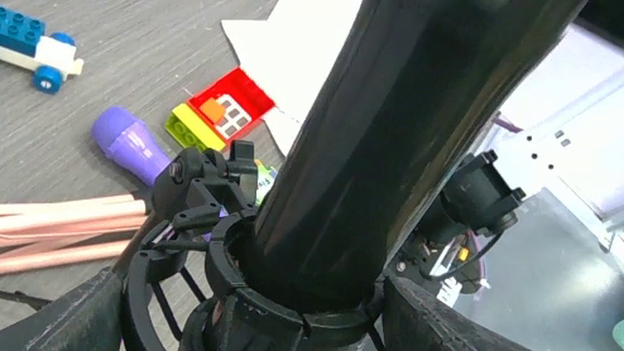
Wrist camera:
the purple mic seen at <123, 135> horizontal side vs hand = left
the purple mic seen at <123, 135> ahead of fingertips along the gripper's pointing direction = 12 in
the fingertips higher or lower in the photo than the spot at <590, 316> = higher
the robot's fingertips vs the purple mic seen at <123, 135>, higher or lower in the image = lower
